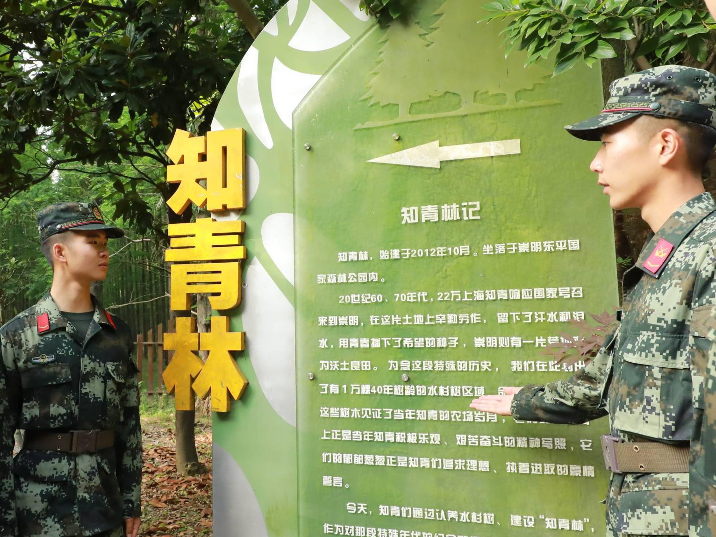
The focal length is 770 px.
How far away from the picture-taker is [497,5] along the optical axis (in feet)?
8.81

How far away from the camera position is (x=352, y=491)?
3196 millimetres

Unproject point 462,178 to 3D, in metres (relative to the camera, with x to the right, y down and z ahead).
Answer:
(0.39, -0.36, 3.10)

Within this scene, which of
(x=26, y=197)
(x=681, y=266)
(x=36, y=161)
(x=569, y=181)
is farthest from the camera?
(x=26, y=197)

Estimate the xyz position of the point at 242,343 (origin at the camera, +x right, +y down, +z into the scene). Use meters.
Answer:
(-0.52, 0.33, 3.36)

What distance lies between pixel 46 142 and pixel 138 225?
130 centimetres

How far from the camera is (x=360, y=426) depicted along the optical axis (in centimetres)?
320

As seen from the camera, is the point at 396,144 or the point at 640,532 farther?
the point at 396,144

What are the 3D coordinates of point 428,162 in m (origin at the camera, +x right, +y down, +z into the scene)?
(0.27, -0.43, 3.16)

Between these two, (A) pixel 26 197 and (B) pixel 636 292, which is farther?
(A) pixel 26 197

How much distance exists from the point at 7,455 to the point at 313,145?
1862 mm

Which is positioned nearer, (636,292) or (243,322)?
(636,292)

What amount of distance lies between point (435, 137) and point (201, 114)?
2.95 m

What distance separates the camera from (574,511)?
2.89 meters

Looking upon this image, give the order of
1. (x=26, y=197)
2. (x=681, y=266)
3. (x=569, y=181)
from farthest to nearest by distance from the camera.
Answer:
(x=26, y=197) > (x=569, y=181) > (x=681, y=266)

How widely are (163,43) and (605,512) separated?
12.4ft

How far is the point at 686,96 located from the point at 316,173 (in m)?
1.45

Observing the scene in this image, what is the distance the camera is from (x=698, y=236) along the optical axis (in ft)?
7.59

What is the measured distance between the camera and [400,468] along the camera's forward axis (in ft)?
10.2

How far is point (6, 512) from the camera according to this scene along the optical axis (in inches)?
119

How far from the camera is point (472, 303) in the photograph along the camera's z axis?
306cm

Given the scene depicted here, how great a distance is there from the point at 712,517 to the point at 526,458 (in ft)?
5.75

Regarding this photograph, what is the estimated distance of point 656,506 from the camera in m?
2.28
